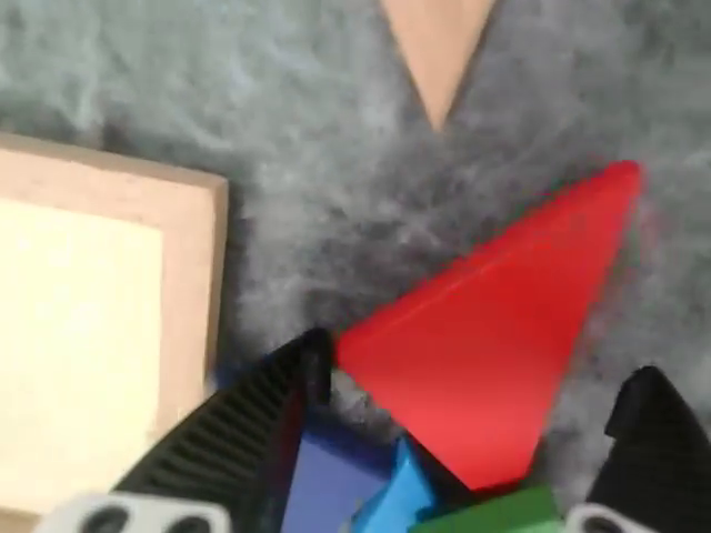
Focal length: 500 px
> How long would a straight line from the vivid red triangle near (500, 334) to the plain tan triangle near (436, 46) be? Round it.
6 cm
> In terms of depth, which comes first from the camera: pixel (530, 370) or the plain tan triangle near (436, 46)?
the plain tan triangle near (436, 46)
> Order pixel (464, 438) and pixel (540, 66) by distance to the camera: which is closest?
pixel (540, 66)
> Say which is more distant from the camera: pixel (289, 511) or pixel (188, 131).
pixel (289, 511)
